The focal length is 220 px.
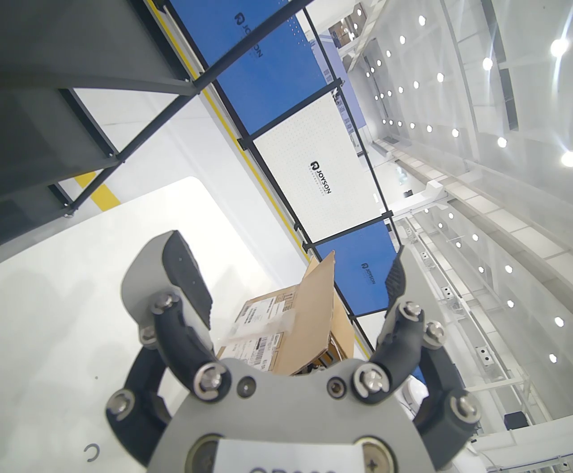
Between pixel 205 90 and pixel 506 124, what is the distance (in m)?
4.988

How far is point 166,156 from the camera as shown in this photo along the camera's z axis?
1374 mm

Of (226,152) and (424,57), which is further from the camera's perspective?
(424,57)

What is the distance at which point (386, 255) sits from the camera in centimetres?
293.0

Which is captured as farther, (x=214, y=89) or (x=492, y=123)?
(x=492, y=123)

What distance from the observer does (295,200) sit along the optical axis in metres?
2.713

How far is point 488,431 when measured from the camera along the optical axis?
4.319 metres

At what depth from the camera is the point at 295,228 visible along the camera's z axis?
9.624 feet

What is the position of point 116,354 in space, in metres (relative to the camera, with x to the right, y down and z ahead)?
(-0.241, 0.162, 0.280)

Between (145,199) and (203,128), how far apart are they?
1797 mm

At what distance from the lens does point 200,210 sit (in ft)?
1.743

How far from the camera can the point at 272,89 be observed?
2091 mm

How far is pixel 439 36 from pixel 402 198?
135.25 inches

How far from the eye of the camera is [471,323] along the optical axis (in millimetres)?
4936

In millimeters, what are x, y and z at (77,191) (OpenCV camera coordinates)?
(-868, -184, 818)

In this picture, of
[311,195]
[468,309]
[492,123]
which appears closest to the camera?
[311,195]

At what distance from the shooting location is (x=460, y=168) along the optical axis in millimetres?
4876

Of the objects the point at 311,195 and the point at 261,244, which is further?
the point at 311,195

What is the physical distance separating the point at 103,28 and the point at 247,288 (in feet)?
1.956

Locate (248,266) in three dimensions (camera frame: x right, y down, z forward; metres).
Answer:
(-0.121, 0.086, 0.615)

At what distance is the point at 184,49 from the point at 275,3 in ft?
3.188

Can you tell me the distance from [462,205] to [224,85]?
559.7 centimetres

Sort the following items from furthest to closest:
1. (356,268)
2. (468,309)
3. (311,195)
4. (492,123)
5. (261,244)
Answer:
(468,309)
(492,123)
(356,268)
(311,195)
(261,244)
